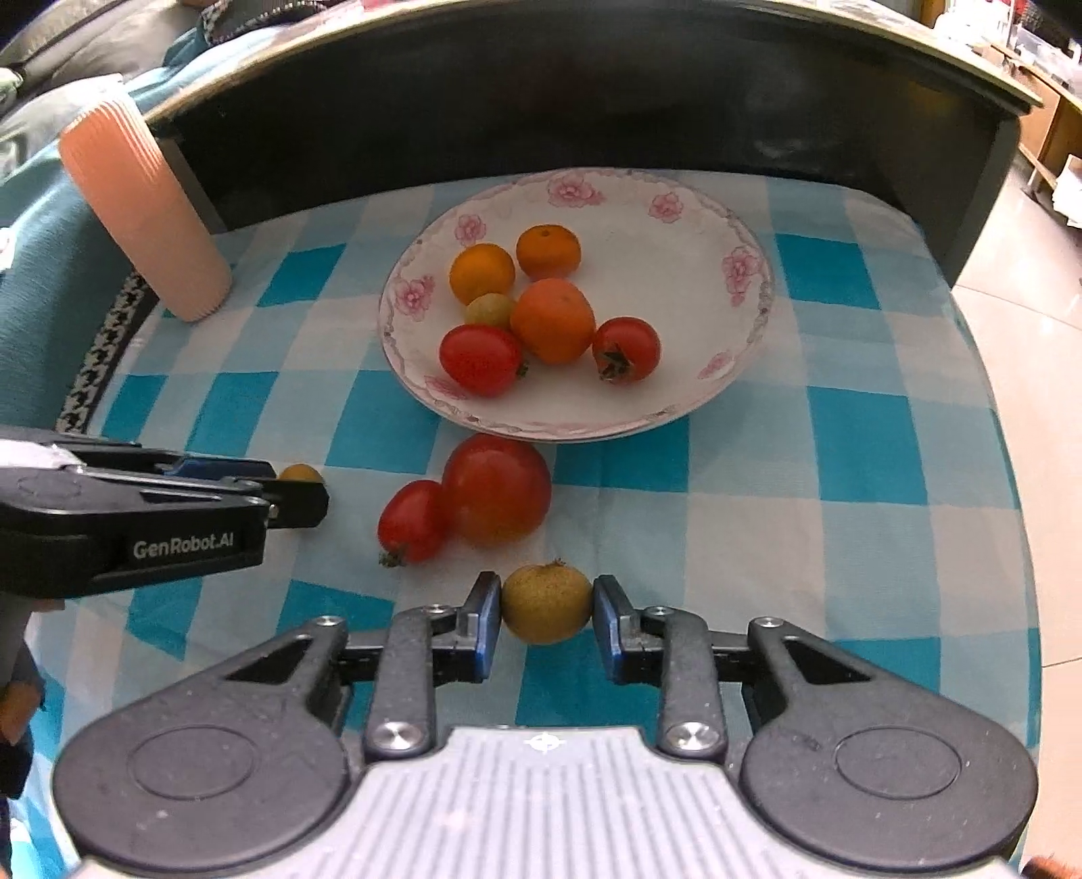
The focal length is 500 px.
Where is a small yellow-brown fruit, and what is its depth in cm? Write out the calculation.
Pixel: (546, 603)
Opposite edges: (541, 565), (554, 643)
Size in the image = sqrt((554 - 541)^2 + (643 - 565)^2) = 79 px
Physical size: about 2.2 cm
Distance = focal length * physical size / size in the image = 500 * 2.2 / 79 = 13.9 cm
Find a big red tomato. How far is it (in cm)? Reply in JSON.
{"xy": [498, 489], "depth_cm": 17.5}
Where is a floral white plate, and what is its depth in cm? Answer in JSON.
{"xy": [676, 224], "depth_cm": 24.3}
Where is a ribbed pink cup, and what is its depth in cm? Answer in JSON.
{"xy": [149, 209], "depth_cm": 21.2}
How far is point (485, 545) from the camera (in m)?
0.20
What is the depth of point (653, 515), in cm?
19.5
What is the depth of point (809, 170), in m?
0.25
